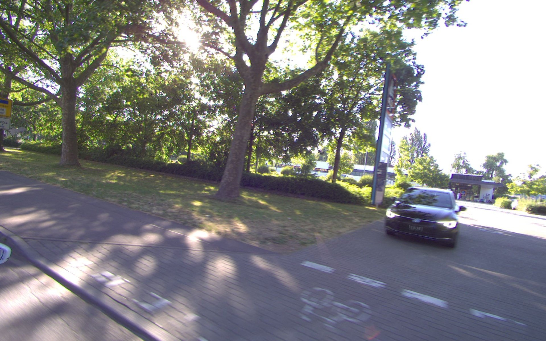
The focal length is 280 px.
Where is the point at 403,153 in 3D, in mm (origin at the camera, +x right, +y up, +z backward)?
(16001, 2870, -34622)

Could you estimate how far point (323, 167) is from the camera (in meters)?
78.9

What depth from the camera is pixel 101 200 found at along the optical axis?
8.13 metres

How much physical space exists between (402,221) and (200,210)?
5468 millimetres

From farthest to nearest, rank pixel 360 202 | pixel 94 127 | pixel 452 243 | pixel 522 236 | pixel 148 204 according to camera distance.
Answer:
pixel 94 127, pixel 360 202, pixel 522 236, pixel 148 204, pixel 452 243

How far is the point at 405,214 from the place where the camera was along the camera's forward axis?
748 cm

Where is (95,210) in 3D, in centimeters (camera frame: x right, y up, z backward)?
(-431, -74, -677)

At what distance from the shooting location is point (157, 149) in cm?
2790

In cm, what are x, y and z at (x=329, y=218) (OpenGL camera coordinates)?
(192, -137, -980)

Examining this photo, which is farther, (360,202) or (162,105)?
(162,105)

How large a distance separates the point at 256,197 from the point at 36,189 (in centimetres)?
790

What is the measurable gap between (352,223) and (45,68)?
18.3 metres

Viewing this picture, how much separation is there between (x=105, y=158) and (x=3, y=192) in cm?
2308

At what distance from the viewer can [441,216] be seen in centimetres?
705

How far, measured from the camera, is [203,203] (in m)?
9.71

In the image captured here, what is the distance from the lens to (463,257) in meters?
6.43

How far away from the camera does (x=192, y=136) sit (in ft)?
76.4

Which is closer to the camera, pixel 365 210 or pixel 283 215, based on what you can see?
pixel 283 215

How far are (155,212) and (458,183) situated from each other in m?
69.5

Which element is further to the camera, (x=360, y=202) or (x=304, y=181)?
(x=304, y=181)

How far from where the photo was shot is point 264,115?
17825 mm

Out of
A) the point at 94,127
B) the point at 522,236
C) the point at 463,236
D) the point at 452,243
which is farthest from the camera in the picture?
the point at 94,127

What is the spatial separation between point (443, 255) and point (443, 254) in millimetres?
69
